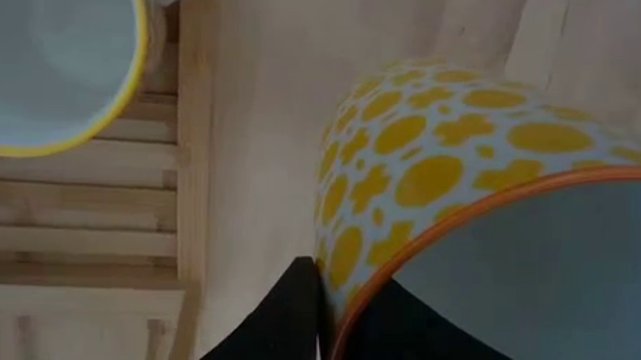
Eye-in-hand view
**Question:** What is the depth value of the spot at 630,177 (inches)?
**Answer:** 3

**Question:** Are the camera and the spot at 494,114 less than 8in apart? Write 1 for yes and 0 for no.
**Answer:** 1

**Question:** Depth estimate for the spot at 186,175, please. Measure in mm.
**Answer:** 246

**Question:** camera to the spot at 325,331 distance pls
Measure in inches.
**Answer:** 4

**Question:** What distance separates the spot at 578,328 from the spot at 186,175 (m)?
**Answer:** 0.19

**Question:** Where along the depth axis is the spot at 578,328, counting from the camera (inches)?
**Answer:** 5

